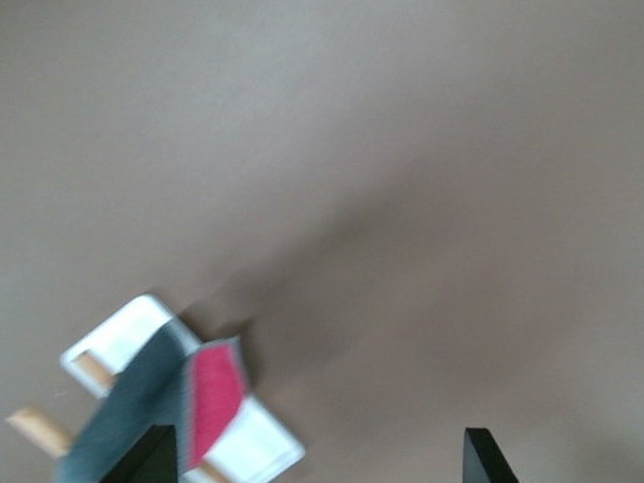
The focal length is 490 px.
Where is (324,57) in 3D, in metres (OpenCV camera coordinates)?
(0.003, -0.163, 0.433)

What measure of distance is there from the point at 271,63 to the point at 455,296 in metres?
0.292

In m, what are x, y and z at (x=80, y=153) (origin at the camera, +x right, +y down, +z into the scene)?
(-0.213, -0.078, 0.446)

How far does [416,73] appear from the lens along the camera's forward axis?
1.446 ft

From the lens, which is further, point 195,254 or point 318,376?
point 318,376

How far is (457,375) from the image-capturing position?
0.533m

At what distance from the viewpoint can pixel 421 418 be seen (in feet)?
1.788

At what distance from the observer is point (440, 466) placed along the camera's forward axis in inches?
22.30

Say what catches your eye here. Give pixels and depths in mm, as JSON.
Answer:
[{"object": "towel", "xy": [207, 390], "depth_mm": 410}]

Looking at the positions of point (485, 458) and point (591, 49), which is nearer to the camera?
point (485, 458)

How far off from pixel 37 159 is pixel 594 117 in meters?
0.521

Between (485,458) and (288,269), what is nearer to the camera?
(485,458)

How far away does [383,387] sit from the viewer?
0.531m

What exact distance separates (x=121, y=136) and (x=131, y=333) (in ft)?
0.629

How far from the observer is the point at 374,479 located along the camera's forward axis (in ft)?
1.854

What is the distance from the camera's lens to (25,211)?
0.457 metres

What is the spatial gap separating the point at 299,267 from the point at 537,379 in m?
0.307

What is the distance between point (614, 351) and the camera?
53.8 cm
